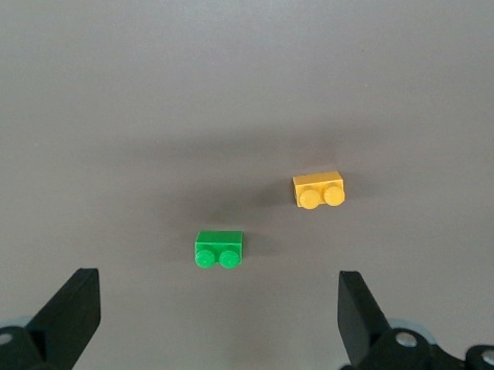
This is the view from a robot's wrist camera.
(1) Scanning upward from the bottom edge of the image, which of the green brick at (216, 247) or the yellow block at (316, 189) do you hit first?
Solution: the green brick
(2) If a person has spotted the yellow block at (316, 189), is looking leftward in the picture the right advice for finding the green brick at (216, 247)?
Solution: yes
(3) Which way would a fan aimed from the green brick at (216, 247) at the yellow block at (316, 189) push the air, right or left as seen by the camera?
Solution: right
